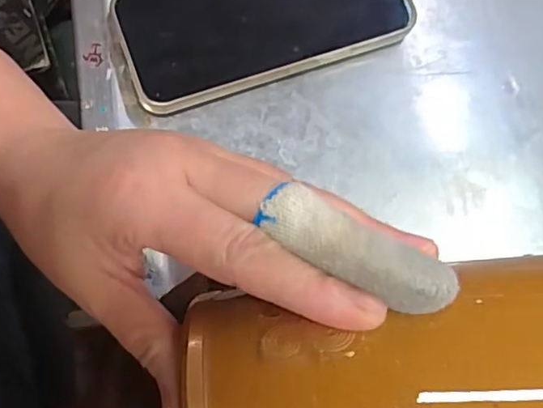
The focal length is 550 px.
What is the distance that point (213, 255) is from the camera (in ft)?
0.554

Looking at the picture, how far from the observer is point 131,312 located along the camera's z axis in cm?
18.9

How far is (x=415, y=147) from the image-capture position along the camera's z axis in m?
0.321

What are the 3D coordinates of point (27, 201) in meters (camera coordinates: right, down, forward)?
(-0.095, -0.001, 0.199)

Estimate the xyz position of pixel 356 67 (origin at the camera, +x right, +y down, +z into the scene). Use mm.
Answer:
(43, -75, 331)

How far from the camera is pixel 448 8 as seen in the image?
35.1 centimetres

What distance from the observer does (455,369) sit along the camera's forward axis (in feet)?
0.585

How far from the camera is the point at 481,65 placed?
1.128 ft

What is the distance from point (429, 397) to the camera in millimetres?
178

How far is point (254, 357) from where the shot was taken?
17.6 cm

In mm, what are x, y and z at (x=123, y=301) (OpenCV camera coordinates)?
(-54, 35, 190)

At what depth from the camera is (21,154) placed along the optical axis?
20.6 centimetres
